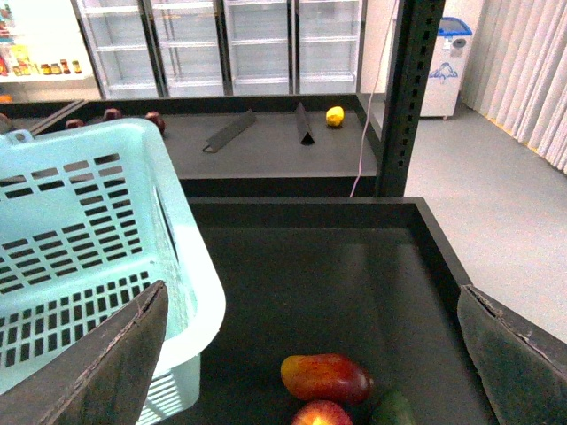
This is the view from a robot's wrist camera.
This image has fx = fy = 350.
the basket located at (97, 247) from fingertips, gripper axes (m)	0.241 left / 0.183 down / 0.284 forward
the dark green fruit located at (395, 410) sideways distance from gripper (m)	0.127 right
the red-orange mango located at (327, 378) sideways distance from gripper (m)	0.049 right
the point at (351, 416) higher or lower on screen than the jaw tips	lower
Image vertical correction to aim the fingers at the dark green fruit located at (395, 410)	down
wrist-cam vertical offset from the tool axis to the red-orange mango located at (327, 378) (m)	0.349 down
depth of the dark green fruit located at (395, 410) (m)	0.423
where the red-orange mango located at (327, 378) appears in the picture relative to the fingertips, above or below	below
